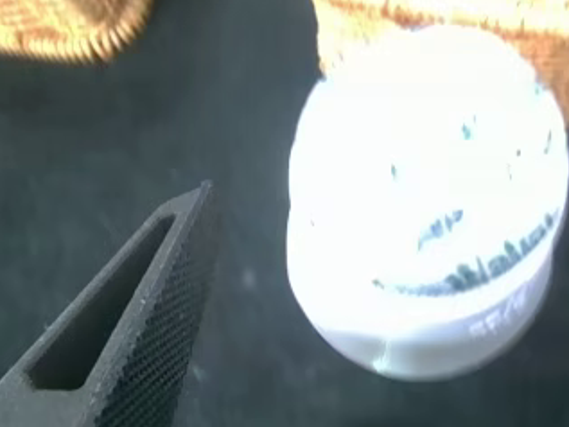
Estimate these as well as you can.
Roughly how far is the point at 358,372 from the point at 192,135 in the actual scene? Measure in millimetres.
That's roughly 107mm.
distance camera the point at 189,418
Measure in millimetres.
I'd say 208mm.
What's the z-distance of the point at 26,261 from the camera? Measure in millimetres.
233mm.
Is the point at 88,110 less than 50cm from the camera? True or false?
true
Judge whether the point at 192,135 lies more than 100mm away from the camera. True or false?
true
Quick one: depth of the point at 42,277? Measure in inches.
Roughly 9.1in.
